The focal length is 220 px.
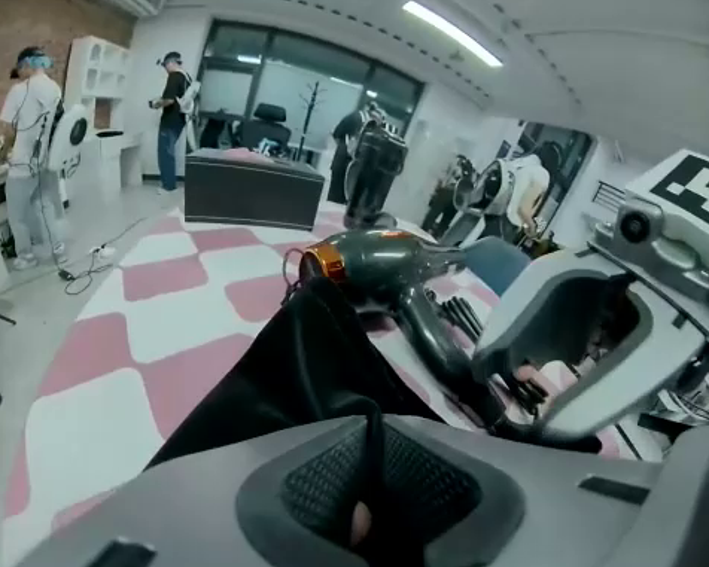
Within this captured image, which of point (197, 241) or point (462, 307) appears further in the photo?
point (197, 241)

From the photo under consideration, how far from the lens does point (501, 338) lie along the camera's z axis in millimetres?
94

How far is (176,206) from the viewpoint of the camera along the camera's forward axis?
33.4cm

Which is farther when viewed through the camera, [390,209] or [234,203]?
[390,209]

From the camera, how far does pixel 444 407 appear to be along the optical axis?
15.5 cm

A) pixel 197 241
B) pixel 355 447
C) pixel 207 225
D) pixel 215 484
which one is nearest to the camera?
pixel 215 484

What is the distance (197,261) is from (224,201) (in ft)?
0.392

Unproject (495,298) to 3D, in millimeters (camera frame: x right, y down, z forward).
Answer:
(281, 26, 402)

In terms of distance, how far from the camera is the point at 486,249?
1.100 m

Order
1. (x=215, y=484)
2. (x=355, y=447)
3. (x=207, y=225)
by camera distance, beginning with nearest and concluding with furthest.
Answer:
(x=215, y=484)
(x=355, y=447)
(x=207, y=225)

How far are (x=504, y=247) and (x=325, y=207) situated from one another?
101.6 centimetres

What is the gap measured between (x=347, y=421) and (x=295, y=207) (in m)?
0.334

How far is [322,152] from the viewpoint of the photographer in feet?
10.926

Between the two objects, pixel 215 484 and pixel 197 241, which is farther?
pixel 197 241

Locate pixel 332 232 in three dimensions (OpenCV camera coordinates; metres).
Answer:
(-0.040, -0.094, 0.415)

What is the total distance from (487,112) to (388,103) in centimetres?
186.7

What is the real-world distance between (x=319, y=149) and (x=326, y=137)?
0.220m

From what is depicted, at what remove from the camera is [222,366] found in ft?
0.465

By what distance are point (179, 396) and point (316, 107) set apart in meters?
3.952

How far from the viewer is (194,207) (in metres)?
0.290

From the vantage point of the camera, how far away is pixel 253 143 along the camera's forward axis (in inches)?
82.49

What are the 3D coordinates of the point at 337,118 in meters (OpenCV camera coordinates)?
(-0.299, -2.581, 3.146)

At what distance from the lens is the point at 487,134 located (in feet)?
11.191
